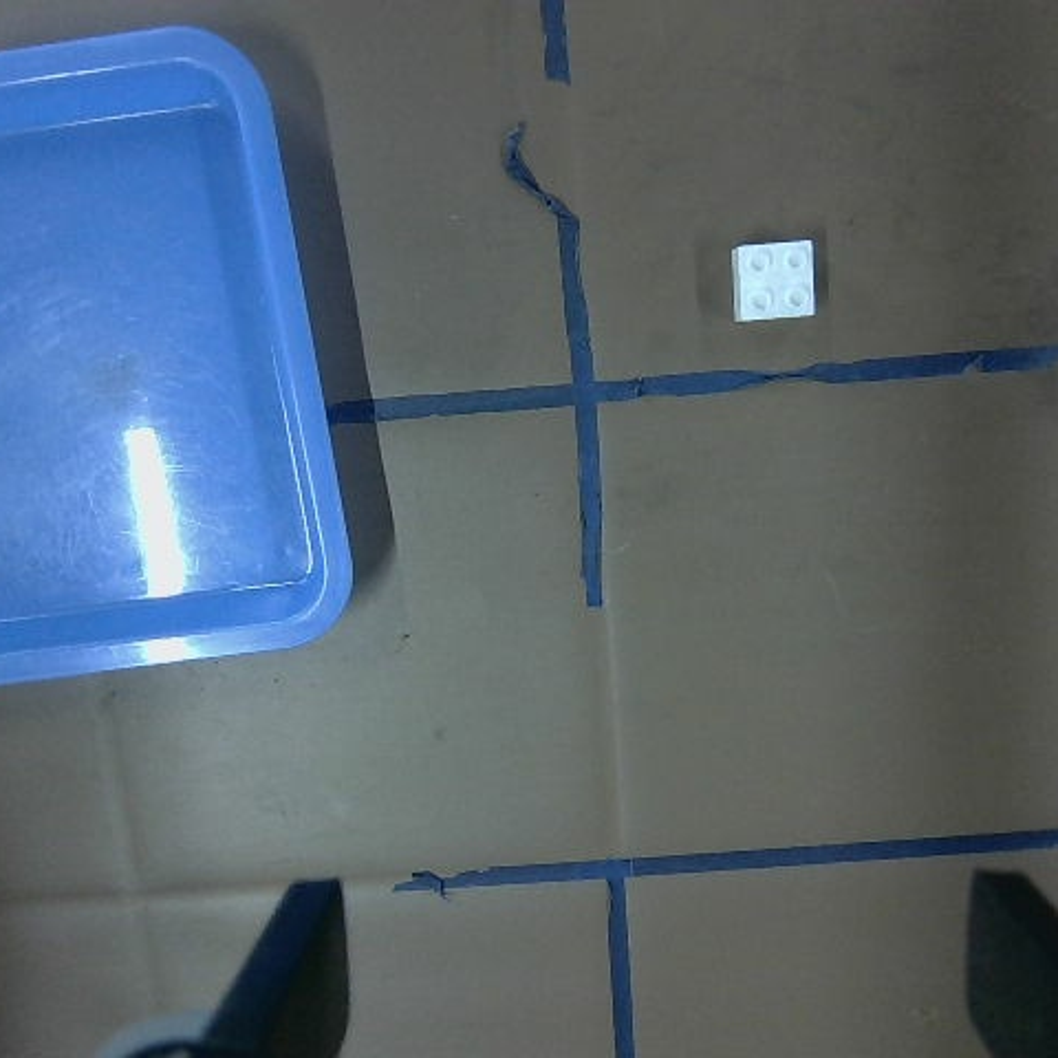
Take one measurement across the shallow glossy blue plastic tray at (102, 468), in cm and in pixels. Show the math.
True size ≈ 26.4 cm
Edges: (31, 48), (113, 667)
Size in the image = √((113 - 31)² + (667 - 48)²) = 624 px
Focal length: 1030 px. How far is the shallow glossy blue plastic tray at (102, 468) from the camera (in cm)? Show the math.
Distance = focal length × true size / size in the image = 1030 × 26.4 / 624 = 43.6 cm
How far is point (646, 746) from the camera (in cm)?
50.6
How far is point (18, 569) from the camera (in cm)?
49.0
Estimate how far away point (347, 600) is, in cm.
45.9
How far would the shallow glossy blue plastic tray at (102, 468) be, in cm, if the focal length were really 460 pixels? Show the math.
Distance = focal length × true size / size in the image = 460 × 26.4 / 624 = 19.5 cm
